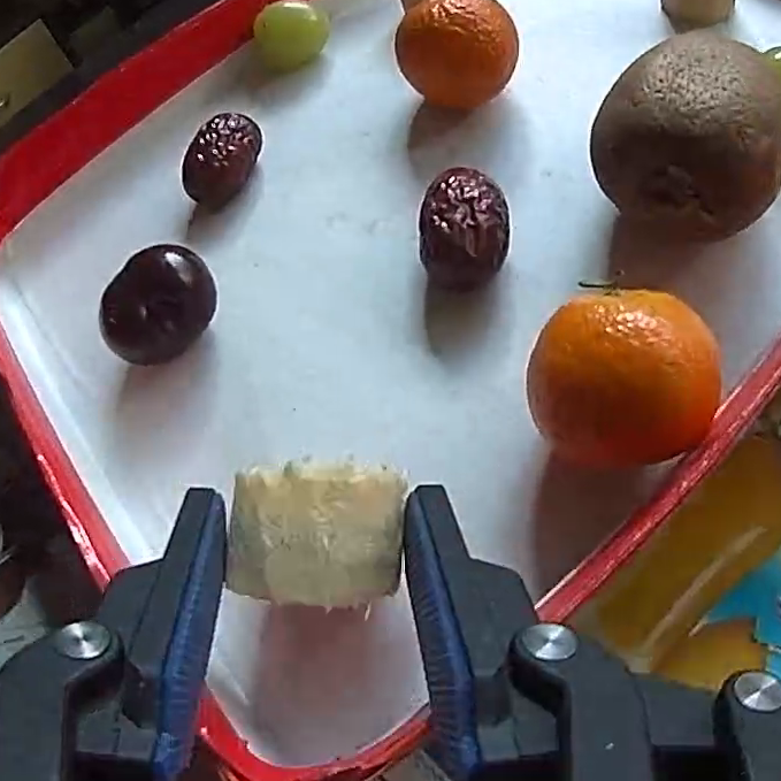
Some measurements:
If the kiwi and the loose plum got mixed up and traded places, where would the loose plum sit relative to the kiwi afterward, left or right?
right

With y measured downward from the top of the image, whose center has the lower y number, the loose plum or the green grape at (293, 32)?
the green grape

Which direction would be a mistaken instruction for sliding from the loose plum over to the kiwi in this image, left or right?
left

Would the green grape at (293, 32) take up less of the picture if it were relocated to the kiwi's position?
no

